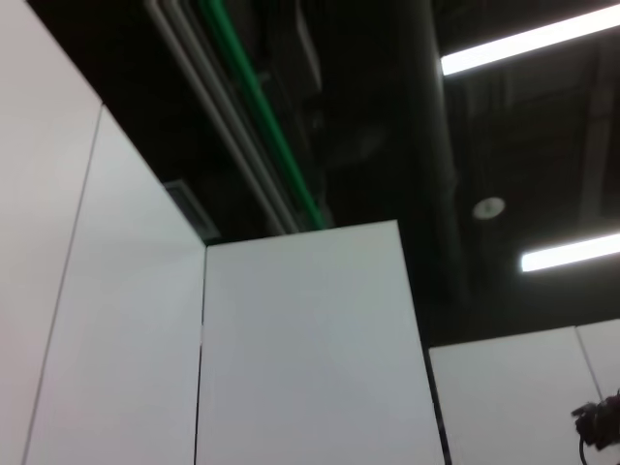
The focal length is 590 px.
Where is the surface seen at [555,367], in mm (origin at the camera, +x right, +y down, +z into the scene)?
(677, 357, 1604)

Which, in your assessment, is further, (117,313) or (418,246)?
(418,246)

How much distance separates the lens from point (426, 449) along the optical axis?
91.8 centimetres

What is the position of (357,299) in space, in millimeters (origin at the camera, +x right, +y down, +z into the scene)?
(101, 120, 1098)

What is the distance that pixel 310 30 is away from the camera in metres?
2.874

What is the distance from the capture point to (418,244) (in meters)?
4.662

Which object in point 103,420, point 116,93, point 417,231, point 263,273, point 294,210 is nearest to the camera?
point 103,420

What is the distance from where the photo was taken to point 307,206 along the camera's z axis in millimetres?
3166

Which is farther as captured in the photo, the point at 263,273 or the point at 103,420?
the point at 263,273

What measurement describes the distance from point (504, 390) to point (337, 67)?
1.975 meters

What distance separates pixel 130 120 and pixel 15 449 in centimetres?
238.3

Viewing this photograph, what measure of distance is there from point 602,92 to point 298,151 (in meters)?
1.935

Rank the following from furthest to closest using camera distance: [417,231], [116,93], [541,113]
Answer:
[417,231] → [541,113] → [116,93]

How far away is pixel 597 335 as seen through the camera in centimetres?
163.0

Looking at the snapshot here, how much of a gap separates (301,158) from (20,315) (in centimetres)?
271.9

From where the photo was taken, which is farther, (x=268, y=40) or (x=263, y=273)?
(x=268, y=40)

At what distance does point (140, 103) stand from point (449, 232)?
2.628m

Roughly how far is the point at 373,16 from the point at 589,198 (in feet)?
8.699

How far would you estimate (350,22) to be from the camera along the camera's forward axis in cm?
283.8

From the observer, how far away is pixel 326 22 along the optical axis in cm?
283.9

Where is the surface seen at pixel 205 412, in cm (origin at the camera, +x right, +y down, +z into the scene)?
(-16.5, 29.7, 99.6)

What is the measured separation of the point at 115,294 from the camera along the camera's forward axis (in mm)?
824

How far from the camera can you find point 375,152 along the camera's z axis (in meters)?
3.534
